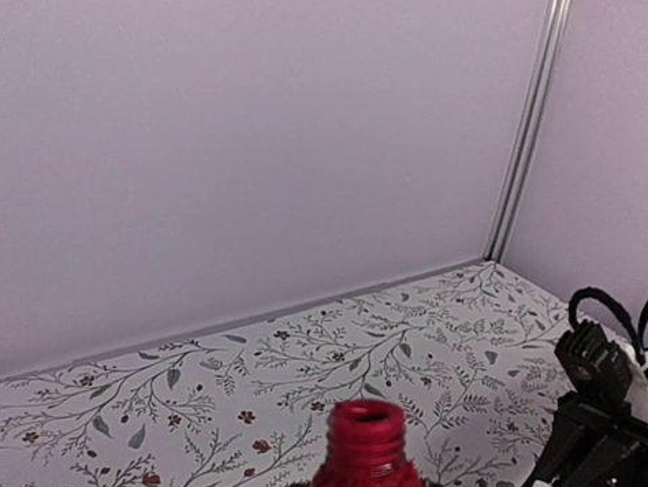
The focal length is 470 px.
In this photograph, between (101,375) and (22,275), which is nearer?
(22,275)

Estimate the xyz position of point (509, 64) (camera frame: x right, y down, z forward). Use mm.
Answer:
(314, -313, 723)

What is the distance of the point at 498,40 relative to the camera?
0.679 meters

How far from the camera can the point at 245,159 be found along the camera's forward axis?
51.5 cm

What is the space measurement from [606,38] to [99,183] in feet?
2.661

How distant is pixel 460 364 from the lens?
54.8 centimetres

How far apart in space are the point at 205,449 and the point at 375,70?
47.7 centimetres

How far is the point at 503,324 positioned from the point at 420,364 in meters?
0.190

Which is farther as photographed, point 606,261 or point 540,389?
point 606,261

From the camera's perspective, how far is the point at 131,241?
0.469 metres

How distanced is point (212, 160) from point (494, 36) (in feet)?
1.631

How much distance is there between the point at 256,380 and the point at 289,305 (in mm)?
183

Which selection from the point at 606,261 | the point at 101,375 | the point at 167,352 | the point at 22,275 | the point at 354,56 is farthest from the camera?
the point at 606,261

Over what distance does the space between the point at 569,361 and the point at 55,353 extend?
49.7 cm

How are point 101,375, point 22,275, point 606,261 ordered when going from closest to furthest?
point 22,275
point 101,375
point 606,261

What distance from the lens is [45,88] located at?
354mm

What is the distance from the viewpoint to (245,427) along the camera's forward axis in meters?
0.414

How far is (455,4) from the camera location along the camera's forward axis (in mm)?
596

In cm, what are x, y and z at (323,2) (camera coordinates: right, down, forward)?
(-0.5, -27.4, 48.3)

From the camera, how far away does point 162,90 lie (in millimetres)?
424

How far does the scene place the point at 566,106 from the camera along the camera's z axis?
0.753 m

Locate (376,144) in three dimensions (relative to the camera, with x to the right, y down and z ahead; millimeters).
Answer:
(70, -135, 622)
